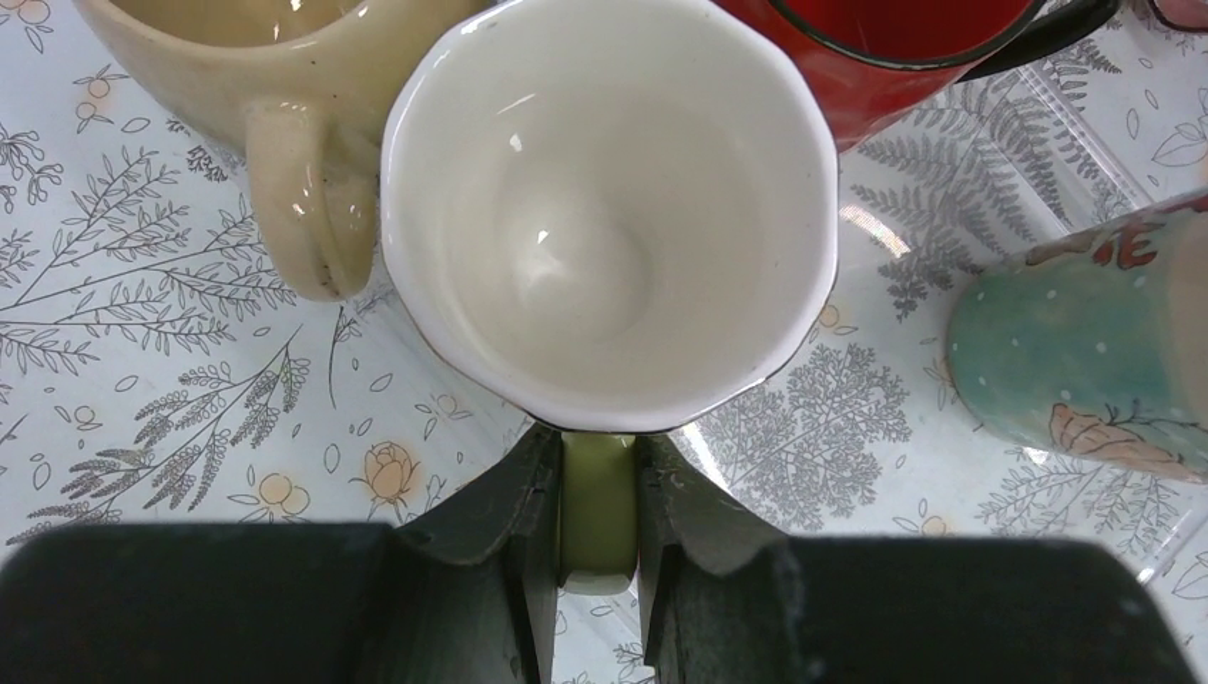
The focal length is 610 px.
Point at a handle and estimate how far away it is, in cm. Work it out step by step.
Position in the image: (316, 213)
Endpoints: (303, 104), (324, 300)
Size in the image = √((324 - 303)² + (300 - 104)²) = 197 px
True size ≈ 4.7 cm
Distance from the camera = focal length · true size / size in the image = 610 · 4.7 / 197 = 14.6 cm
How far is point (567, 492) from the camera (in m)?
0.12
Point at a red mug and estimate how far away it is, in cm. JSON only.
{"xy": [878, 67], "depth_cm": 14.3}
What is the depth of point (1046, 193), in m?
0.24
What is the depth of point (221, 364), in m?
0.21
